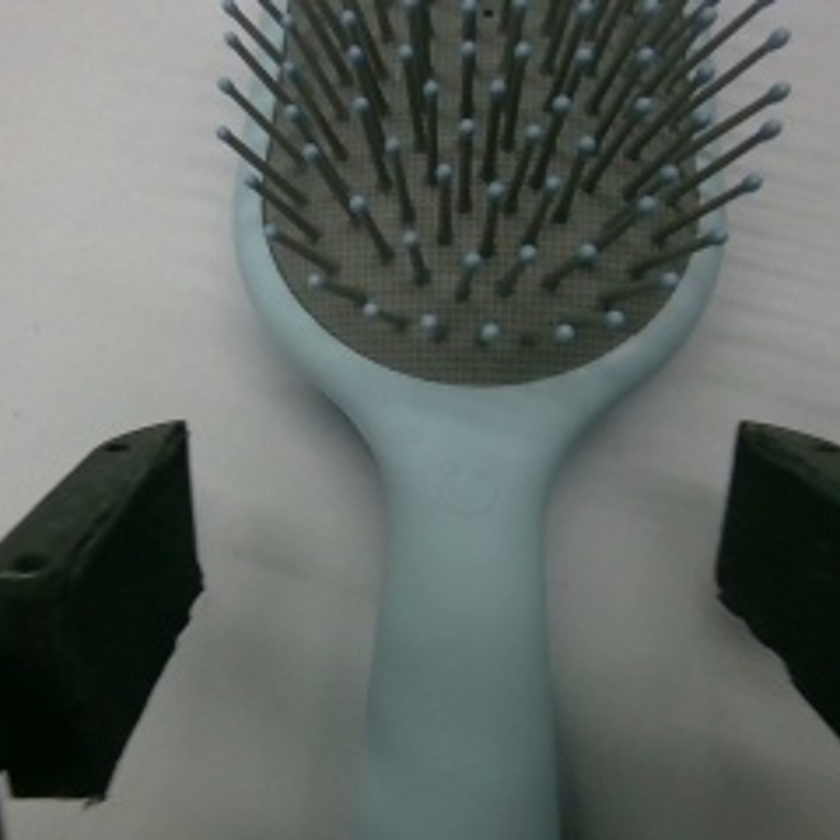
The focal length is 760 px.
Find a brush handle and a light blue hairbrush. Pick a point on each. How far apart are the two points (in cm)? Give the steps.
Brush handle: pixel (460, 750), depth ~ 9.2 cm
Light blue hairbrush: pixel (488, 148), depth ~ 8.9 cm
Gap across the image ~ 7.2 cm
Depth gap = 9.2 - 8.9 = 0.3 cm
Distance = sqrt(gap across the image**2 + depth gap**2) = sqrt(7.2**2 + 0.3**2) = 7.2 cm
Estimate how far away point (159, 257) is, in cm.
13.0
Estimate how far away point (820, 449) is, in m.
0.081
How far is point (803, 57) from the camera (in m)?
0.135
